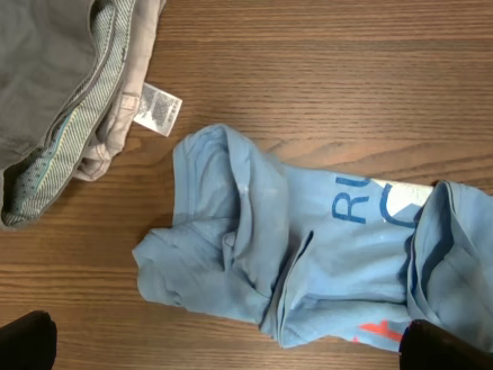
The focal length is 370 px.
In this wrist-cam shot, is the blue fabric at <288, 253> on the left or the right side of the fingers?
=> Going by the photo, right.
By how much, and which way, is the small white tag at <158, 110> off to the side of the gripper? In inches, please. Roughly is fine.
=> Probably 3 in to the left.
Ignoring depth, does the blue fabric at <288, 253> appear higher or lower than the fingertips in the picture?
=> In the picture, the blue fabric at <288, 253> appears higher than the fingertips.
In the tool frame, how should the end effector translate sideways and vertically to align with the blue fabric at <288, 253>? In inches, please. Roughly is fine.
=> Shift 2 in to the right and 4 in down.
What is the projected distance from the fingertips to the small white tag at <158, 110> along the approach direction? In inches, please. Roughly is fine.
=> Looks like 11 in.
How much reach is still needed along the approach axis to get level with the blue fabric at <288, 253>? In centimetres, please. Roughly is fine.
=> Roughly 18 cm.
